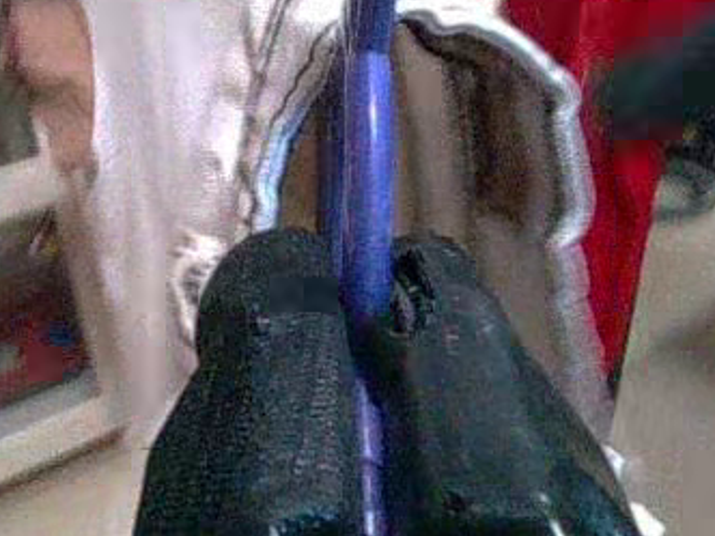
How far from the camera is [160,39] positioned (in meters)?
0.608

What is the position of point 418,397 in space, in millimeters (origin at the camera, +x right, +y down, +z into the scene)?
(5, 10, 69)

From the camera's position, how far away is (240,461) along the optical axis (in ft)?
0.203

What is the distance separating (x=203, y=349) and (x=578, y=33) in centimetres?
61.0

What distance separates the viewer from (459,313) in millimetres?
77

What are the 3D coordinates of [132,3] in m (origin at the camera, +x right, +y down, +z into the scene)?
(-0.159, -0.188, 0.599)

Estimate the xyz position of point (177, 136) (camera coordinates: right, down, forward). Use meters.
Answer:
(-0.134, -0.098, 0.643)

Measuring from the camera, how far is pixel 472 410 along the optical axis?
6.7 centimetres

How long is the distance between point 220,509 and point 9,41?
2.122 feet

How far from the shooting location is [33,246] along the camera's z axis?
1074mm

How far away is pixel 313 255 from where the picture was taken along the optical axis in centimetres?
8.4

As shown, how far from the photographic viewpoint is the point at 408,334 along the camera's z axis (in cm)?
7.7

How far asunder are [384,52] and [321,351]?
0.033 metres

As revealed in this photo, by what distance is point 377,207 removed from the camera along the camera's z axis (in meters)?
0.085

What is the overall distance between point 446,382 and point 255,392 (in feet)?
0.049

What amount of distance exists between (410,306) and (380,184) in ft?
0.041

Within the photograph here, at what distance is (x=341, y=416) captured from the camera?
66mm
